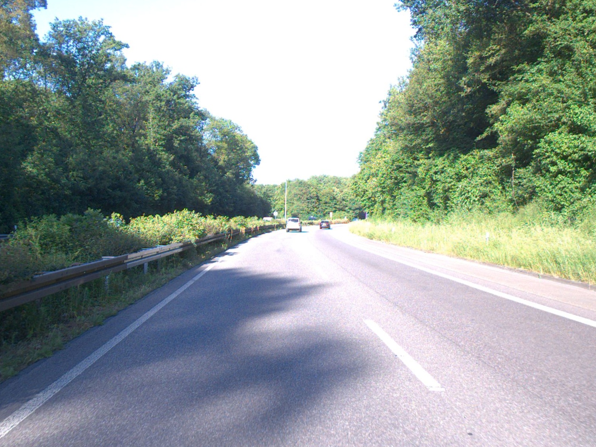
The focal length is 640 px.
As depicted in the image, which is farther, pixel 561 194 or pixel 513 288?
pixel 561 194

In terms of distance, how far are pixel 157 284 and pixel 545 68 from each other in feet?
67.4

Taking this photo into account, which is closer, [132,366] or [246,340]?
[132,366]

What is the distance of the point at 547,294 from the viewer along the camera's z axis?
559 inches

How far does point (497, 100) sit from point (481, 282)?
20323mm

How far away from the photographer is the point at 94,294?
11.4 metres

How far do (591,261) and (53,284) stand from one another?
13706mm

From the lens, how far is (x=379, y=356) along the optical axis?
7.30 m

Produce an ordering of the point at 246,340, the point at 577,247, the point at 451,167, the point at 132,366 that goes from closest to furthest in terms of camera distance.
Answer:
the point at 132,366
the point at 246,340
the point at 577,247
the point at 451,167

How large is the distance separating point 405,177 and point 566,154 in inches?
1459

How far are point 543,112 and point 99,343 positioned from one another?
2345cm

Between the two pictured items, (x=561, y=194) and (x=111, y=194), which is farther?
(x=111, y=194)

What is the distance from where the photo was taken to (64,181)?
57207 mm

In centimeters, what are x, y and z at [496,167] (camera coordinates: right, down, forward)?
(1086, -294, 3524)

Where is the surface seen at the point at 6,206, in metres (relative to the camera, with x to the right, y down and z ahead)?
(-21.98, -1.26, 47.60)

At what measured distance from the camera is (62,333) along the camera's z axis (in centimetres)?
804

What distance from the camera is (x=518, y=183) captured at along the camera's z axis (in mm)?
33584

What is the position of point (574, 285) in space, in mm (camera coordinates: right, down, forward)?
(6945, 1487, 16287)

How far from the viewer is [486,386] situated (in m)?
6.02

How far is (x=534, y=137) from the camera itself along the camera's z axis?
3002 cm

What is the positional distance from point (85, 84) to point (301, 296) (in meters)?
73.2

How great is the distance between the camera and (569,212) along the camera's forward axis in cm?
2461

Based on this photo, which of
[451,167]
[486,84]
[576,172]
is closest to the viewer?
[576,172]
